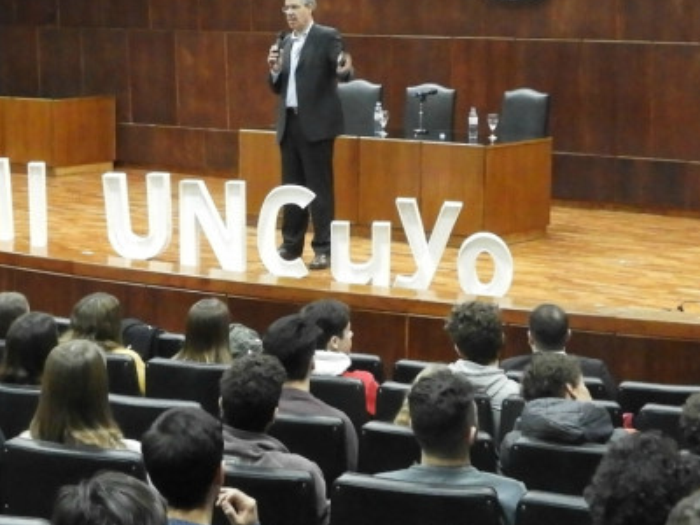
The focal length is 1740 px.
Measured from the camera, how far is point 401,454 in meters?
4.84

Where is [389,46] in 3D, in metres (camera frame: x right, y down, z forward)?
(0.29, -1.63, 13.25)

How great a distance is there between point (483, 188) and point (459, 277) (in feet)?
6.59

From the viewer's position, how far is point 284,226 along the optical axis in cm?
969

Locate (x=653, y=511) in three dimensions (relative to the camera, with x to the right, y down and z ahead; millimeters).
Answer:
(547, 450, 3130)

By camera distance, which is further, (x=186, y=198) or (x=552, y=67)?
(x=552, y=67)

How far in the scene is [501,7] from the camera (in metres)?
12.7

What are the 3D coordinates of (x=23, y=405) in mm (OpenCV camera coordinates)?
(-991, 432, 5235)

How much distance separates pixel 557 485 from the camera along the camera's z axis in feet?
15.3

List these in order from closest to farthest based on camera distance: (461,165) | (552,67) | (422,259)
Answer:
(422,259) < (461,165) < (552,67)

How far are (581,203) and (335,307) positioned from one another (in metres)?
6.45

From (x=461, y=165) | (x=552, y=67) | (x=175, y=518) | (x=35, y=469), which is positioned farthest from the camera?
(x=552, y=67)

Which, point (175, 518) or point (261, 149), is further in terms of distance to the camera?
point (261, 149)

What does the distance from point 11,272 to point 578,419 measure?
590 centimetres

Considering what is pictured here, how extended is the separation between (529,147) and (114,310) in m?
5.33

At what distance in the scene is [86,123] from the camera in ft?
47.9

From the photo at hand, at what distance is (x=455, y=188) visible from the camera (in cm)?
1045

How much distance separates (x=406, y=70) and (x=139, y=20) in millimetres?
2737

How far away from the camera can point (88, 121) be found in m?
14.6

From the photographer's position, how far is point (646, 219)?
38.7ft

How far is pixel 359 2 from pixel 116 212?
4.25m

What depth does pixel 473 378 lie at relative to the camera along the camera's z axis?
5712 mm
